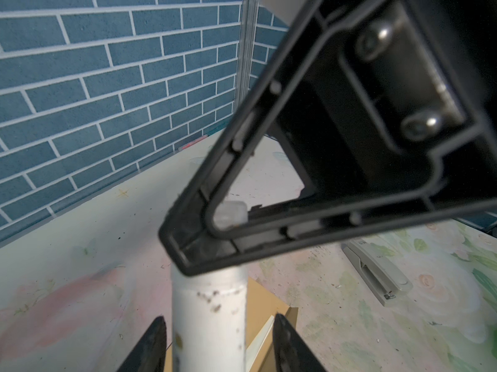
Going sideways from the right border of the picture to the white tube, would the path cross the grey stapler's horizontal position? yes
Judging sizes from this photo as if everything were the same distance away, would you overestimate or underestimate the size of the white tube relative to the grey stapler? overestimate
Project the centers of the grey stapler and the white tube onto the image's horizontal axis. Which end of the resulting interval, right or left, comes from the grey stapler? right
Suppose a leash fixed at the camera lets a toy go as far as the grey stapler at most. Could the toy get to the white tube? yes
